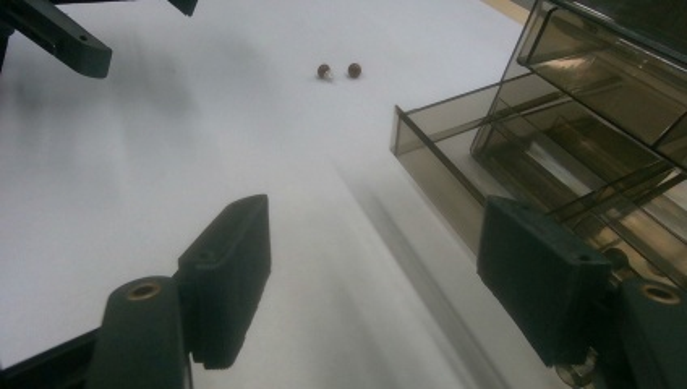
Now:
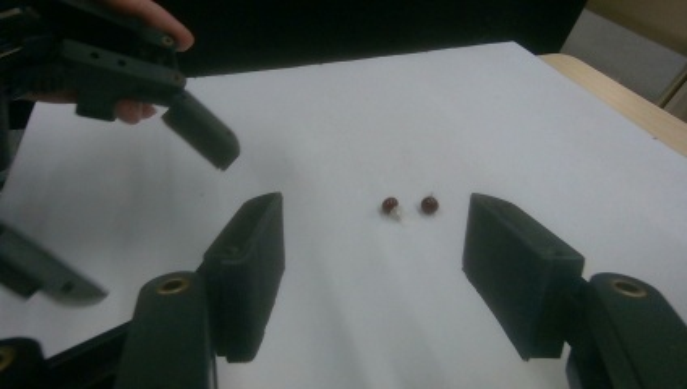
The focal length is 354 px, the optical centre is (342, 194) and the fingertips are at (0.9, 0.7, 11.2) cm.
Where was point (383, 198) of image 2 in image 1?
[317, 64]
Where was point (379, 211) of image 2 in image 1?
[316, 76]
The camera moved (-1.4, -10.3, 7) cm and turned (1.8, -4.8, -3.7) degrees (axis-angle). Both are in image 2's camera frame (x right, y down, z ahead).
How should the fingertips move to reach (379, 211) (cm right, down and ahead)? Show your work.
Match in image 1: (316, 76)
Lens distortion: small
With the camera's turn undone = (316, 76) rotated by (-1.8, 4.8, 3.7) degrees = (353, 88)
Disparity in y = 88 - 211 = -123 px
Pixels from centre = 88 - 194 = -106 px
Depth = (focal length * move down - pixels from centre * move ahead) / disparity = (354 * (-10.3) - (-106) * 7) / (-123) = (-3646.2 - (-742)) / (-123) = -2904.2 / (-123) = 23.6 cm
Right of the camera = (x - centre x) * depth / focal length = (379 - 342) * 23.6 / 354 = 2.5 cm
Down from the camera = (y - centre y) * depth / focal length = (211 - 194) * 23.6 / 354 = 1.1 cm
From the fingertips = (right, down, depth) - fingertips = (2.5, 1.1, 23.6) - (0.9, 0.7, 11.2) = (1.6, 0.4, 12.4) cm
Between the fingers? no
